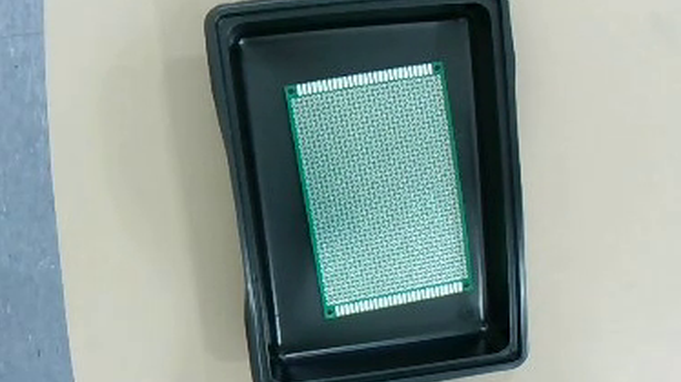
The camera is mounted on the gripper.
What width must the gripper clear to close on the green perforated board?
7.9 centimeters
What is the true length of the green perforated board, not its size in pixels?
11.9 centimeters
